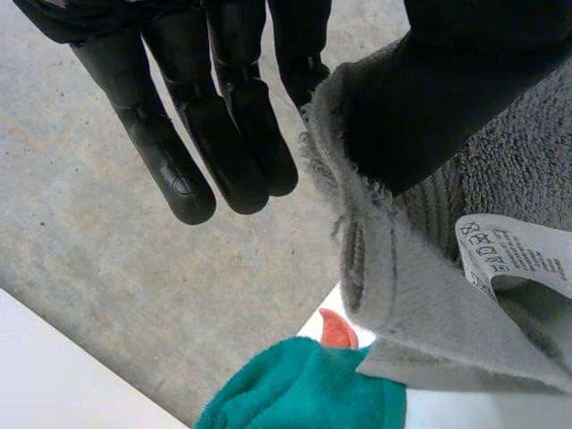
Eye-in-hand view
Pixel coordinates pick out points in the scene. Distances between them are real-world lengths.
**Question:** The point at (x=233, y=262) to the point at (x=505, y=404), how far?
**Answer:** 47.5 centimeters

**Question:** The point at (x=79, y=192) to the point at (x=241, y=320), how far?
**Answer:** 36.0 centimeters

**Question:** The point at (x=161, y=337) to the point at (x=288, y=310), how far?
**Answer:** 23.0 centimeters

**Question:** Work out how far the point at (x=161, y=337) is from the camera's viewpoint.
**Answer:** 62.1 centimeters

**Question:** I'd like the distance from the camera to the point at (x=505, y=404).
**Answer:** 21.5 centimeters

